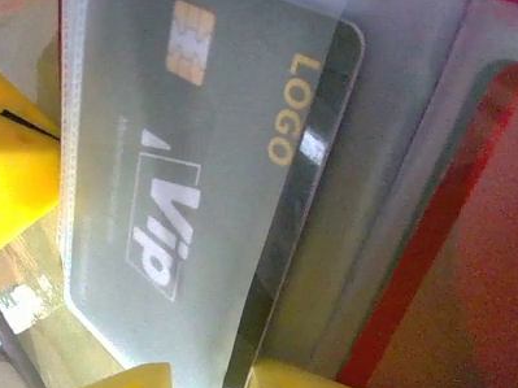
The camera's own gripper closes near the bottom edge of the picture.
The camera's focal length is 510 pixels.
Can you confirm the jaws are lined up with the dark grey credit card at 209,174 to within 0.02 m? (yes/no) No.
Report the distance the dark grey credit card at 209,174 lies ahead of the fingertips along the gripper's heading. Around 0.3 in.
